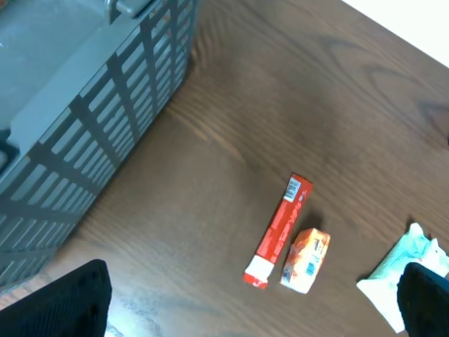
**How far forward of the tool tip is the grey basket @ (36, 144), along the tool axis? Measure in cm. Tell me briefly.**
Approx. 10.3 centimetres.

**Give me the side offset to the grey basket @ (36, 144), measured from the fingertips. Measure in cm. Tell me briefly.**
From here, 13.0 centimetres left.

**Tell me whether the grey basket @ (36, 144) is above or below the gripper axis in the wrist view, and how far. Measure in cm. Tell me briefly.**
Go 0.1 centimetres up.

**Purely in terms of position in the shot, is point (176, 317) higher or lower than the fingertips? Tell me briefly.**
In the shot, point (176, 317) appears lower than the fingertips.

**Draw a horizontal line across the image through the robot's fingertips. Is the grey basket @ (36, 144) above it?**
Yes.

